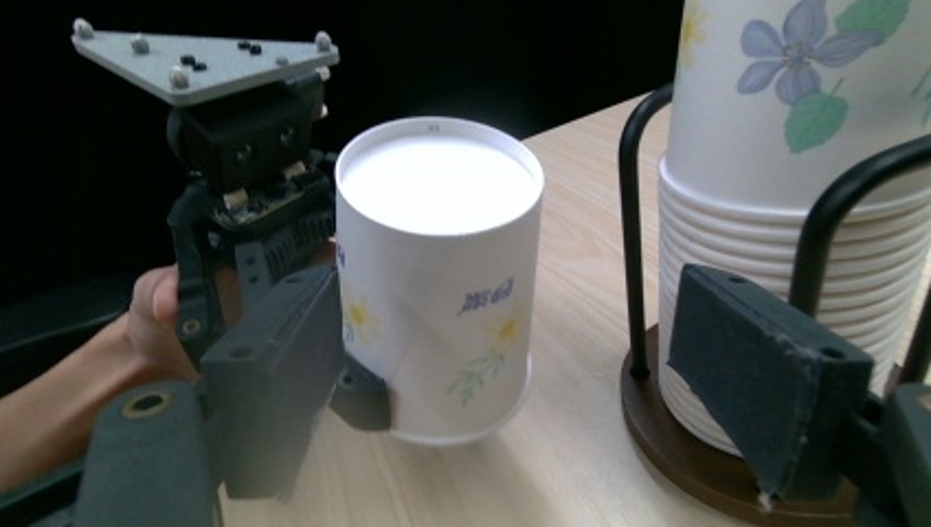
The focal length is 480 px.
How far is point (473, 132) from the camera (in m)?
0.138
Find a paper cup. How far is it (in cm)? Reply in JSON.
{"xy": [438, 176], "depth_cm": 12.4}
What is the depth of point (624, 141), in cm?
16.1
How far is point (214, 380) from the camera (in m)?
0.062
